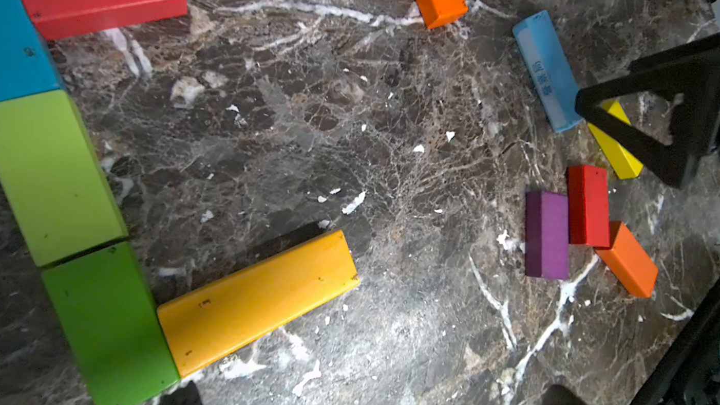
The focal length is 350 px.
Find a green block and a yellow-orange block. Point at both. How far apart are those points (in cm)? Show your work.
Green block: at (96, 286), depth ≈ 13.7 cm
Yellow-orange block: at (240, 307), depth ≈ 15.8 cm
Gap in the image plane ≈ 5.2 cm
Depth gap = 15.8 - 13.7 = 2.1 cm
Distance = sqrt(gap in the image plane^2 + depth gap^2) = sqrt(5.2^2 + 2.1^2) = 5.6 cm
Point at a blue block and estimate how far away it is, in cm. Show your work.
Position in the image: (538, 41)
Edge pixels: (532, 79), (569, 64)
Size in the image = sqrt((569 - 532)^2 + (79 - 64)^2) = 40 px
Physical size ≈ 3.1 cm
Distance from the camera = focal length * physical size / size in the image = 350 * 3.1 / 40 = 27.1 cm
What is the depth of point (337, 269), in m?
0.179
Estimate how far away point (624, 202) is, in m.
0.315
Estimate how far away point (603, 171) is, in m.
0.281
